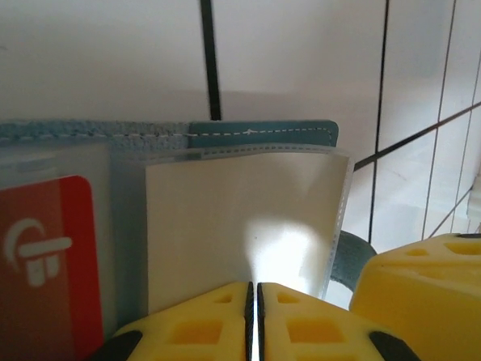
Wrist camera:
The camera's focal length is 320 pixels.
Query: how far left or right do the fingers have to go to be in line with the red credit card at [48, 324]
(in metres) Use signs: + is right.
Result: -0.032
